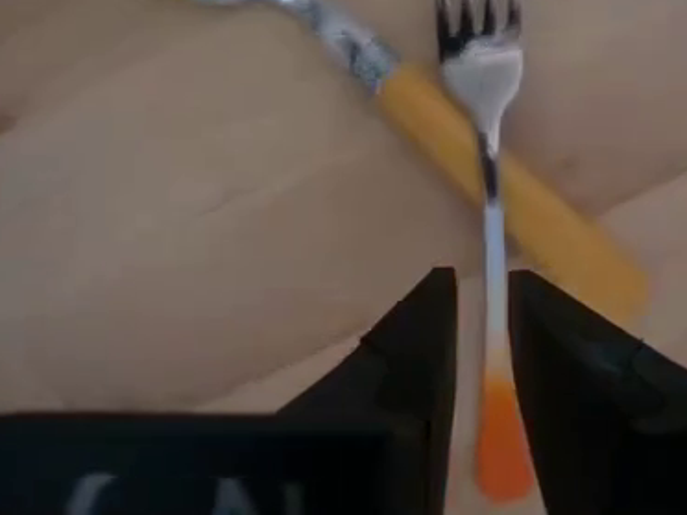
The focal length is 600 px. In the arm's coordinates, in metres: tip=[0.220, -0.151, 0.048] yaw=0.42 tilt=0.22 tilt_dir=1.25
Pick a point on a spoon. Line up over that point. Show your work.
Spoon: at (333, 26)
Where the gripper would land: (439, 223)
Gap right in the picture ≈ -0.028 m
Gap up in the picture ≈ 0.053 m
Picture right, in the arm's axes = (cos(yaw), sin(yaw)) = (cos(0.42), sin(0.42)) = (0.913, 0.408)
Picture up, in the arm's axes = (-sin(yaw), cos(yaw)) = (-0.408, 0.913)
Move = gap right × picture right + gap up × picture up = -0.028 × (0.913, 0.408) + 0.053 × (-0.408, 0.913) = (-0.047, 0.037) m
Goal = tip + move = (0.220, -0.151) + (-0.047, 0.037) = (0.173, -0.114) m
Length of the move = √((-0.047)² + 0.037²) = 0.060 m
Lined up to begin with (within 0.02 m)? 0.060 ≥ 0.02, so no
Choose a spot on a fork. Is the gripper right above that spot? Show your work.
Fork: at (482, 135)
Where the gripper would land: (439, 223)
Gap right in the picture ≈ 0.011 m
Gap up in the picture ≈ 0.025 m
Picture right, in the arm's axes = (cos(yaw), sin(yaw)) = (cos(0.42), sin(0.42)) = (0.913, 0.408)
Picture up, in the arm's axes = (-sin(yaw), cos(yaw)) = (-0.408, 0.913)
Move = gap right × picture right + gap up × picture up = 0.011 × (0.913, 0.408) + 0.025 × (-0.408, 0.913) = (0.000, 0.027) m
Goal = tip + move = (0.220, -0.151) + (0.000, 0.027) = (0.220, -0.124) m
Length of the move = √(0.000² + 0.027²) = 0.027 m
Lined up (within 0.02 m)? 0.027 ≥ 0.02, so no
